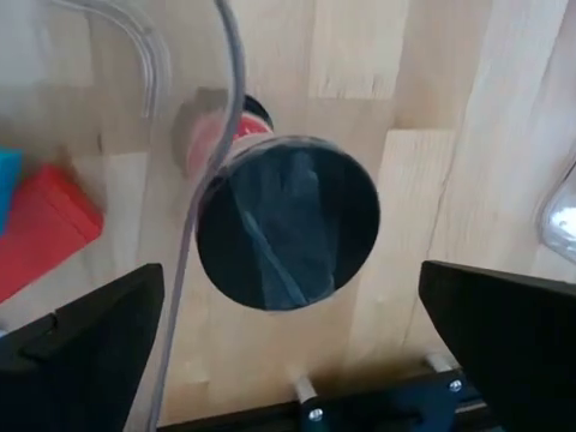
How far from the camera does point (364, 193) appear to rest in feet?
0.309

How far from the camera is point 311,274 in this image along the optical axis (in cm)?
9.8

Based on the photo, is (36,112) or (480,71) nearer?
(36,112)

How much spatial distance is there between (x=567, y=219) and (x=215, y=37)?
10.29 inches

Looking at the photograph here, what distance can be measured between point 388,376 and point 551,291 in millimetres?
238

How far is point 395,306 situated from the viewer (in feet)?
0.868

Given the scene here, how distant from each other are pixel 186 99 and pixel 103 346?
4.84 inches

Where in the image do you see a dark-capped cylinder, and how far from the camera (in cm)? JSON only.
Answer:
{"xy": [286, 225], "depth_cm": 9.1}

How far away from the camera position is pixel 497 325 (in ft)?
0.270

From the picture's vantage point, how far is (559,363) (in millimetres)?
69

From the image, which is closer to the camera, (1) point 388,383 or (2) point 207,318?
(2) point 207,318

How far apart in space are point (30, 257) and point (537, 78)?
272 millimetres

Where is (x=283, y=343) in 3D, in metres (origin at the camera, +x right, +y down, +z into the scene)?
(-0.003, 0.080, 0.246)

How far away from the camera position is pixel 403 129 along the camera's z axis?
0.693 ft

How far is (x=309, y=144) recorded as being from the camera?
0.285ft

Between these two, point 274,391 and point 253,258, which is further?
point 274,391

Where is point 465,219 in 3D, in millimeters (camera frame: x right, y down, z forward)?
(110, 2, 252)

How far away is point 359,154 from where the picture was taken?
209mm
